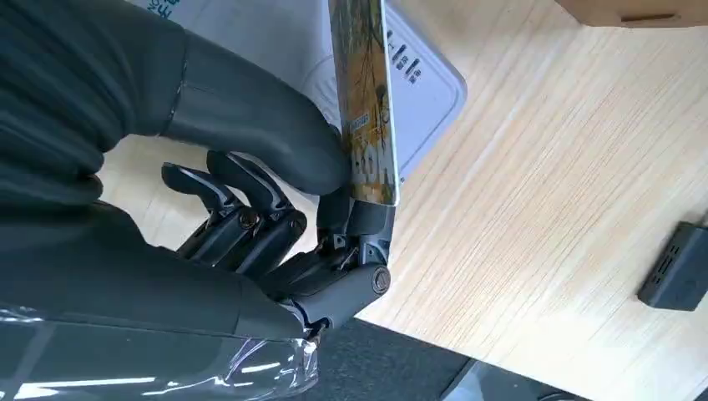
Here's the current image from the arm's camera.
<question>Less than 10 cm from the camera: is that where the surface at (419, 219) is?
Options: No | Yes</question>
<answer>No</answer>
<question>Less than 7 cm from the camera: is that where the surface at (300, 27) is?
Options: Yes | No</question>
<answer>No</answer>
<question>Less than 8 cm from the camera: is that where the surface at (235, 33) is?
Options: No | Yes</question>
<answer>No</answer>
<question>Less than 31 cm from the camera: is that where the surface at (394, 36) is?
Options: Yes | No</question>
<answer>Yes</answer>
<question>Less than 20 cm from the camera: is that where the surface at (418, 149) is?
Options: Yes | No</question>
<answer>Yes</answer>
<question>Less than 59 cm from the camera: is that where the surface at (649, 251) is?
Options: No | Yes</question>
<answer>Yes</answer>
